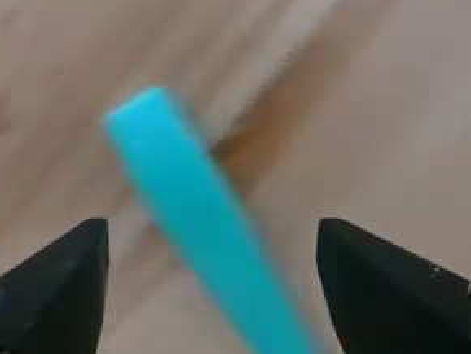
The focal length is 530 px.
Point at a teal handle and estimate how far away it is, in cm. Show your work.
Location: (188, 194)
Edges: (209, 290), (264, 256)
Size in pixels = √((264 − 209)² + (290 − 256)²) = 65 px
True size ≈ 1.7 cm
Distance = focal length × true size ÷ size in pixels = 530 × 1.7 ÷ 65 = 13.9 cm
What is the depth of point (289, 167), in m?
0.142
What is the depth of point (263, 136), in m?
0.142
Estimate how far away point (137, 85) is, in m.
0.142
